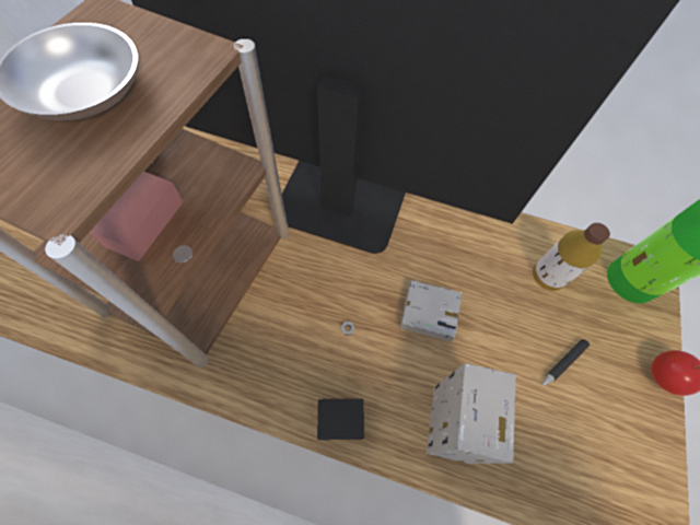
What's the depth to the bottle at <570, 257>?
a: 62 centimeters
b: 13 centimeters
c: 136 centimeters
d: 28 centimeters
a
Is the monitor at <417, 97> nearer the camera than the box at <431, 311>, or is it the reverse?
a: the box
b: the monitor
b
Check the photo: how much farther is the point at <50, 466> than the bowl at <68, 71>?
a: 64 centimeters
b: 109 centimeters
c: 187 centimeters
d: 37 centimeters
d
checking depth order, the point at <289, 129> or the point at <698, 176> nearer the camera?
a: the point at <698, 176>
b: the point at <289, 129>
b
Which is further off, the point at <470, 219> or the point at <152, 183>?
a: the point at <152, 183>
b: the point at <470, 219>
b
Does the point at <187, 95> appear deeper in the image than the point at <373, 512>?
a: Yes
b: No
b
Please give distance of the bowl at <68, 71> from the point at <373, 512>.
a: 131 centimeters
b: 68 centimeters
a
